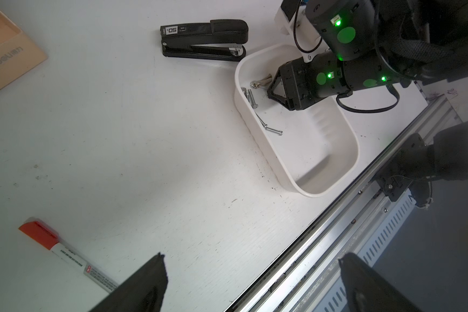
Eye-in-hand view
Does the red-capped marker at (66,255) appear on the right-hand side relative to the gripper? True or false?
false
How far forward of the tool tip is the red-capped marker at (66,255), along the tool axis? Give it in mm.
89
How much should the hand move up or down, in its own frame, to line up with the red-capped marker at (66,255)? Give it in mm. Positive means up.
-114
